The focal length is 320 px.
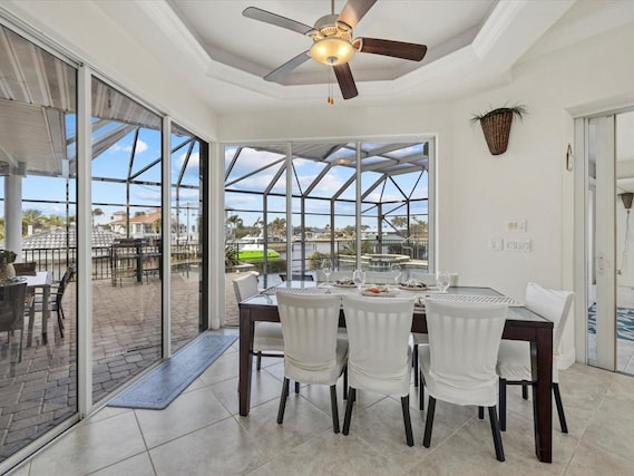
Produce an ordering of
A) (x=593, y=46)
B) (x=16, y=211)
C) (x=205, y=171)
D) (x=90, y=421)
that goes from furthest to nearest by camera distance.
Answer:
(x=205, y=171), (x=593, y=46), (x=90, y=421), (x=16, y=211)

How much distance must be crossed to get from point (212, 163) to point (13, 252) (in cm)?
266

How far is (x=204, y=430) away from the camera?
208 centimetres

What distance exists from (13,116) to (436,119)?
379 cm

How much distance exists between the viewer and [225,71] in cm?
315

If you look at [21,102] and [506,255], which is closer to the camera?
[21,102]

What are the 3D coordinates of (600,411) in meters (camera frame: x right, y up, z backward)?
(2.03, -1.25, -2.31)

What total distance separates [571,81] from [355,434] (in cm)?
349

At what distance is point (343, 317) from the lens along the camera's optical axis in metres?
2.21

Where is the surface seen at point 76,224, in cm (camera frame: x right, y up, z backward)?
(-166, 9, -216)

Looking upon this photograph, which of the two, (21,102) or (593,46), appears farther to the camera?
(593,46)

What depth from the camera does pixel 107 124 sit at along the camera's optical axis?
2.47 metres

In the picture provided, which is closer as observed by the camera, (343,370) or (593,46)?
(343,370)

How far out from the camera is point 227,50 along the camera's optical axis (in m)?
3.12

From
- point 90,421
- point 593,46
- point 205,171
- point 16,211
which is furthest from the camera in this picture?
point 205,171

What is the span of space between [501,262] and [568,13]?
87.5 inches

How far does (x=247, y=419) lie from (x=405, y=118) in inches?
139

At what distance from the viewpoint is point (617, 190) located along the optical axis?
118 inches

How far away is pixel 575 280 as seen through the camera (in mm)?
3084

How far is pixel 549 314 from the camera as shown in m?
2.21

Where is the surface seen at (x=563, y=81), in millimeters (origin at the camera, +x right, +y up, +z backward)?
(2265, 1437, -2963)

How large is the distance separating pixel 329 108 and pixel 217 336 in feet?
10.4

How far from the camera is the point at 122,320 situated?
9.06 ft
